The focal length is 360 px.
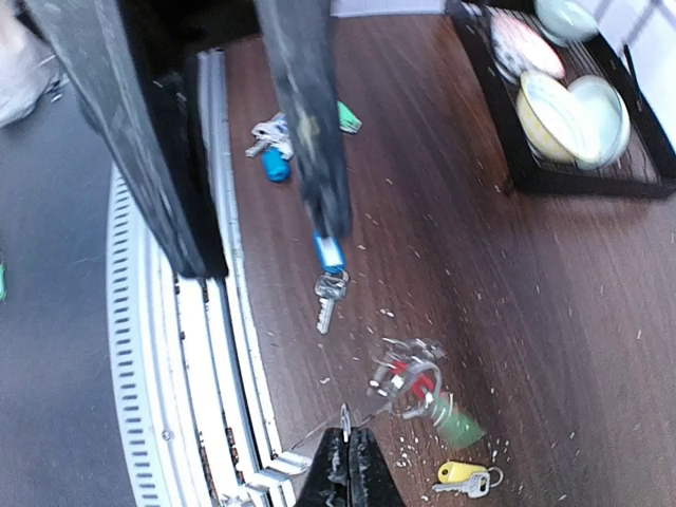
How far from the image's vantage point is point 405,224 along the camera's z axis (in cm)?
35.9

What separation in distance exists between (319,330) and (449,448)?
162 mm

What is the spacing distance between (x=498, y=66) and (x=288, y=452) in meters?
0.495

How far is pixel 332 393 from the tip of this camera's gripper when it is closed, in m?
0.217

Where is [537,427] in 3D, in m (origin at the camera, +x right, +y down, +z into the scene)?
(0.189, 0.172, 0.283)

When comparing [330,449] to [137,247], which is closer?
[330,449]

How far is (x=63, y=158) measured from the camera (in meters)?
0.385

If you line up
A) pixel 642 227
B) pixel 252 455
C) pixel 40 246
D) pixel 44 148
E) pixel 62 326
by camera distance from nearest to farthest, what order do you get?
1. pixel 252 455
2. pixel 62 326
3. pixel 40 246
4. pixel 642 227
5. pixel 44 148

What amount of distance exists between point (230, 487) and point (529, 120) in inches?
18.32

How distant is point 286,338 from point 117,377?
177mm

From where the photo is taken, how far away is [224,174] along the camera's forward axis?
37.8 cm

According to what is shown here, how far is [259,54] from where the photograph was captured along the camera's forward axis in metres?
0.458

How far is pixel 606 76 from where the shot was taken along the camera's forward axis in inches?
17.55

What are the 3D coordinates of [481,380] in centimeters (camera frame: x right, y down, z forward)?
(12.9, 12.2, 30.1)

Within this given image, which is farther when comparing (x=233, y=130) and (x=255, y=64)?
(x=255, y=64)

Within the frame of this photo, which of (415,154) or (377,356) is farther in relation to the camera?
(415,154)

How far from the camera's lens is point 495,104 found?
375 millimetres

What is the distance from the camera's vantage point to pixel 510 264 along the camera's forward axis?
0.345 m

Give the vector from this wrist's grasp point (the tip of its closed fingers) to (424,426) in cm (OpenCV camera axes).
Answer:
(7.1, 10.1, 19.4)

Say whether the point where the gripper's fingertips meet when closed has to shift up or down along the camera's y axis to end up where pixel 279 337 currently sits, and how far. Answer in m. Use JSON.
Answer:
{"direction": "down", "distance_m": 0.024}

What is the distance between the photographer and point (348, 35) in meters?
0.479

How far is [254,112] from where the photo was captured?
0.413 m

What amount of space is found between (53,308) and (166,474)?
22.1cm

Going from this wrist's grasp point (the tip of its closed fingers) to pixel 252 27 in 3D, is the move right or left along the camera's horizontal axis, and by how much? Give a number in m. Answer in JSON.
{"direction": "left", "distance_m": 0.030}

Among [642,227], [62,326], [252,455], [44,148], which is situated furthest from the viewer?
[44,148]

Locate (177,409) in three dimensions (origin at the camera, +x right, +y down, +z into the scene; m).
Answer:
(-0.150, 0.146, 0.282)

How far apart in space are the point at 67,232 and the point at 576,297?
59.2 cm
